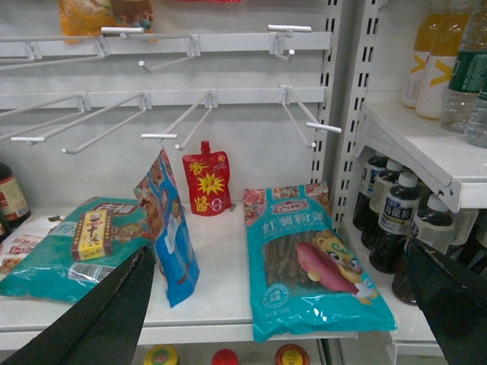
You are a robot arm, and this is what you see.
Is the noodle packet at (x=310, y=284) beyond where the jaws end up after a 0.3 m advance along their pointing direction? no
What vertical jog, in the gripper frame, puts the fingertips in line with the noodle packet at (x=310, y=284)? 0.292 m down
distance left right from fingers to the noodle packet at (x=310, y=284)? 0.086 m to the right
